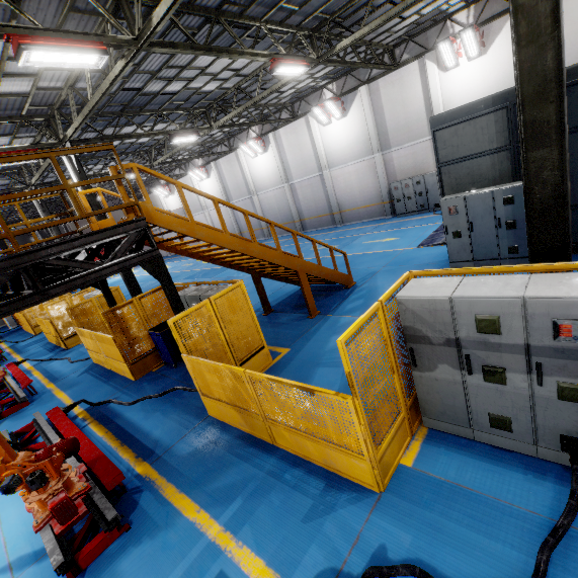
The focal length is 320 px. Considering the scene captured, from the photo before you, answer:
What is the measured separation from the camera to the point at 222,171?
3042 cm

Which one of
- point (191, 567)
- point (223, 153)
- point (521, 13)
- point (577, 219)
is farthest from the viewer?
point (223, 153)

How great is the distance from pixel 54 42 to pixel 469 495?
10.3m

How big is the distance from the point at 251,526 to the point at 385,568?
1789 millimetres

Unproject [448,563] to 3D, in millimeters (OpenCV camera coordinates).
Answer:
(1619, 2769, 3213)

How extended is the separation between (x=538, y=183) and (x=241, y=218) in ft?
95.1

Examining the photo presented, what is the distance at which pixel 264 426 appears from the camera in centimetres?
547

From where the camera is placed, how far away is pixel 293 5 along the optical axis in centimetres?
1052

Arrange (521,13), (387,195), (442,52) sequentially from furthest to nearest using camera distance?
(387,195), (442,52), (521,13)

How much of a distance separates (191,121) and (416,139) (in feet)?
44.2

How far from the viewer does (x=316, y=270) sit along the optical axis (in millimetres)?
10199

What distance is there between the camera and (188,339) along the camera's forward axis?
22.5ft

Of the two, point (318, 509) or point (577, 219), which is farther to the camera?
point (577, 219)

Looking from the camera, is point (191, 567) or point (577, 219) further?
point (577, 219)

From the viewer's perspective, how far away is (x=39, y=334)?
20.6 metres

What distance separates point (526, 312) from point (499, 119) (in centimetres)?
770

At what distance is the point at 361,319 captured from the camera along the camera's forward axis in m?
3.79

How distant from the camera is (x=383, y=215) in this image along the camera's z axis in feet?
72.2

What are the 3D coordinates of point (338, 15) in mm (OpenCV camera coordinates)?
(1826, -9952, 11839)

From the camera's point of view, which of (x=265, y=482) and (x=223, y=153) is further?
(x=223, y=153)

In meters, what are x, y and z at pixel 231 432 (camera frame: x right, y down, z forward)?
(-1.08, 2.72, 6.14)

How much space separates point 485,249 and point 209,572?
9.85m

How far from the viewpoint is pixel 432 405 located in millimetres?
4568
